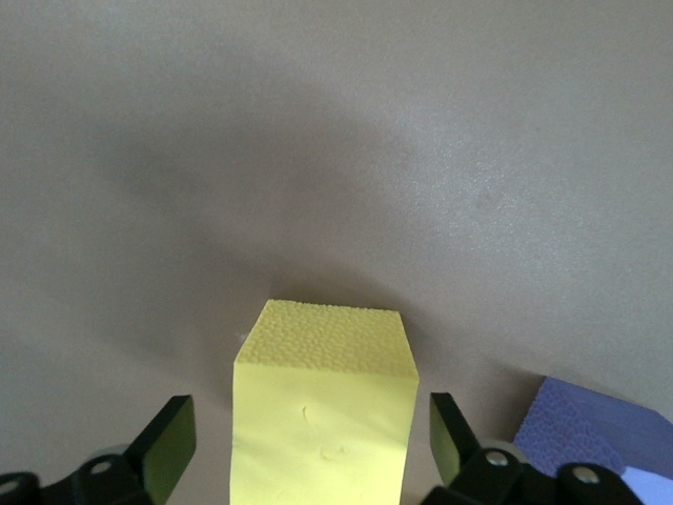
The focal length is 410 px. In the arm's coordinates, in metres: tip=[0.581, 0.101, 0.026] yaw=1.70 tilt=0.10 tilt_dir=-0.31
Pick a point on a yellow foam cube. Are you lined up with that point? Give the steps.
Yellow foam cube: at (323, 411)
Spot straight below the gripper: (312, 402)
Gap right in the picture ≈ 0.007 m
Gap up in the picture ≈ 0.015 m (as if seen from straight overhead; perspective puts the point's pixel below the landing spot)
Picture right, in the arm's axes = (cos(yaw), sin(yaw)) = (cos(1.70), sin(1.70)) = (-0.129, 0.992)
Picture up, in the arm's axes = (-sin(yaw), cos(yaw)) = (-0.992, -0.129)
Move = gap right · picture right + gap up · picture up = 0.007 · (-0.129, 0.992) + 0.015 · (-0.992, -0.129) = (-0.016, 0.005) m
Target = tip + move = (0.581, 0.101) + (-0.016, 0.005) = (0.565, 0.106) m
Length of the move = √((-0.016)² + 0.005²) = 0.017 m
Lined up (within 0.02 m)? 0.017 < 0.02, so yes
